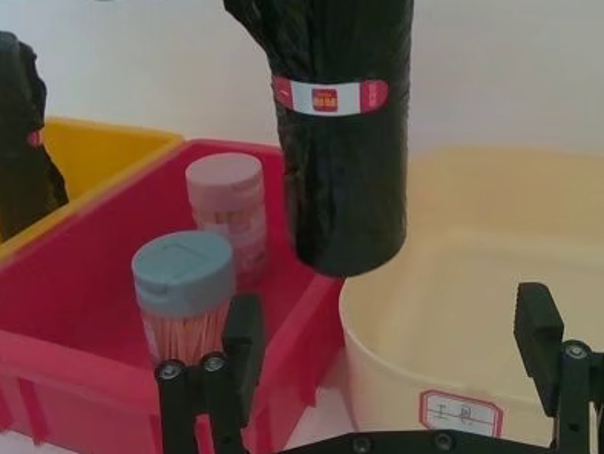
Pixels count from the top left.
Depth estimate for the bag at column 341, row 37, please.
15.7 centimeters

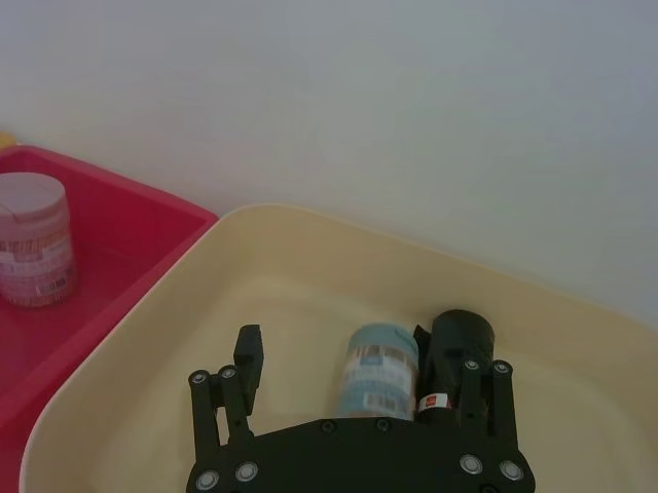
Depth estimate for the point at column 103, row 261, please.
32.0 centimeters

